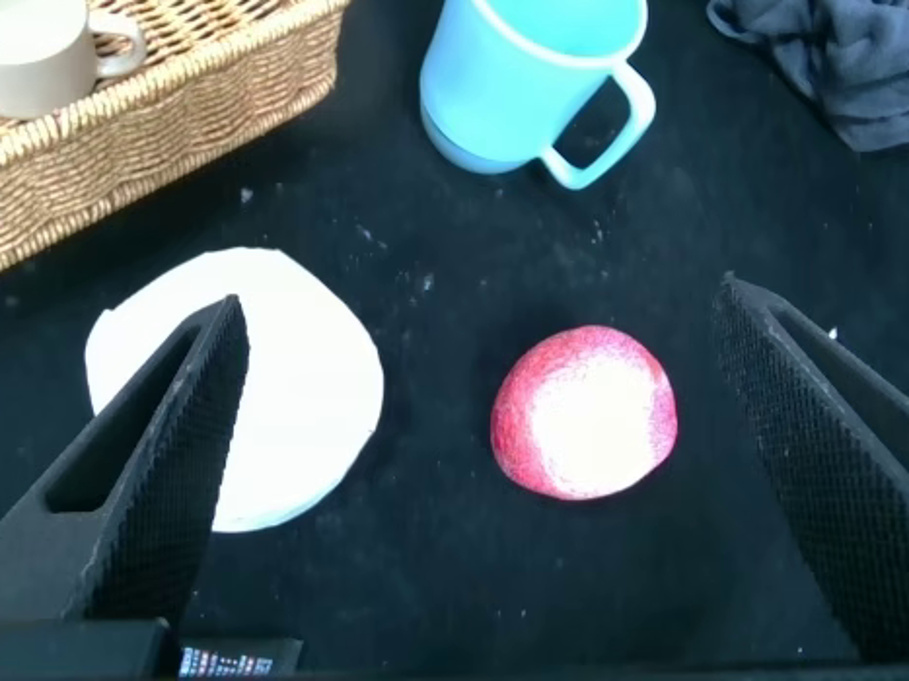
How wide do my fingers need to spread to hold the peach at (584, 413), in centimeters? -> 7.2 cm
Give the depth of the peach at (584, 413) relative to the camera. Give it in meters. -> 0.227 m
